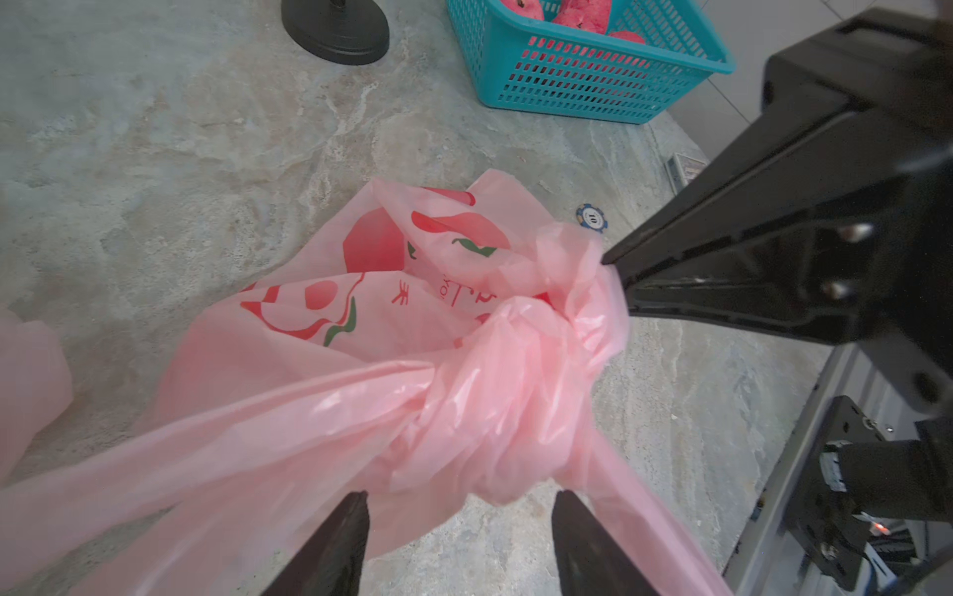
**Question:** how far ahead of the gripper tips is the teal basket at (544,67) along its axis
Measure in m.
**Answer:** approx. 0.368 metres

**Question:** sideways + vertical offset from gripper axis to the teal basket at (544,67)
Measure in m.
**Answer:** right: 0.085 metres, up: 0.144 metres

